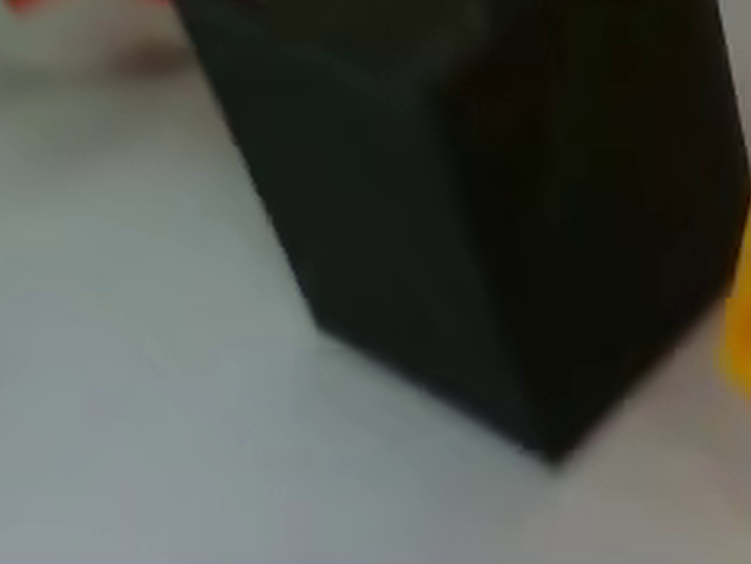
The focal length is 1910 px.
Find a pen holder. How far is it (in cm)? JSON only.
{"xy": [486, 125], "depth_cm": 32.6}
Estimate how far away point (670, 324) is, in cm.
39.1
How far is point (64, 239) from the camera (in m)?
0.475
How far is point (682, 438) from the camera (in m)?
0.381
